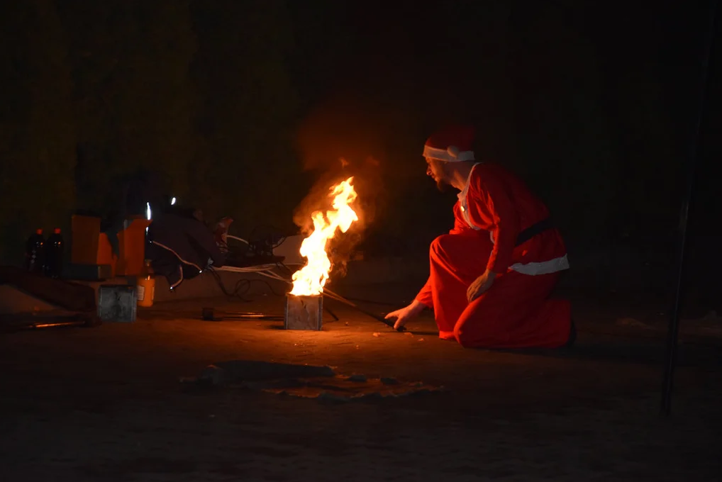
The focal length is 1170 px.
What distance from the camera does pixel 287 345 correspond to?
31.7 feet

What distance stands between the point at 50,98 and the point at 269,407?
28.0ft

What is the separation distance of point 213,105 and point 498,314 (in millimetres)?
9324

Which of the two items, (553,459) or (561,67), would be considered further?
(561,67)

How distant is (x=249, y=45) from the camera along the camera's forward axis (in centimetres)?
1826

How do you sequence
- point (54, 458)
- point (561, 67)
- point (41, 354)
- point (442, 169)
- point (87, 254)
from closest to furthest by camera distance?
point (54, 458)
point (41, 354)
point (442, 169)
point (87, 254)
point (561, 67)

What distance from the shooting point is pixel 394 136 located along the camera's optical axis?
2282 centimetres

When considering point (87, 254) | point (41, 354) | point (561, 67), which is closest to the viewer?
point (41, 354)

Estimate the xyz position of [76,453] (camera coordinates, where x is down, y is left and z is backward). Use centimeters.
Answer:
(98, 131, -536)

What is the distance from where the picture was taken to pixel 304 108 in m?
20.9

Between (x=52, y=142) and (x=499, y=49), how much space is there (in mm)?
15709

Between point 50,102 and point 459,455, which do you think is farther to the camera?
point 50,102

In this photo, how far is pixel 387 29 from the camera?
79.4ft

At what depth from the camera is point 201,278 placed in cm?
1528

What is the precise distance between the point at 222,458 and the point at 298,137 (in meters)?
14.6

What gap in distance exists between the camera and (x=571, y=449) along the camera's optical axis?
5705 mm

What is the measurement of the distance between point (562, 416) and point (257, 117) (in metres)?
12.6

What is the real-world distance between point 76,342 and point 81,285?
2382 mm

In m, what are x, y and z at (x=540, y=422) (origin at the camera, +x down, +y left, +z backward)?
(0.99, -0.98, -6.38)

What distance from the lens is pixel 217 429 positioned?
5968mm

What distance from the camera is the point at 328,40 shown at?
2178cm

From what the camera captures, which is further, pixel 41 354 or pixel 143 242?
pixel 143 242

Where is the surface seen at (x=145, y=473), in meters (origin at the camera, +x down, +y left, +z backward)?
(1.00, 0.92, -5.00)
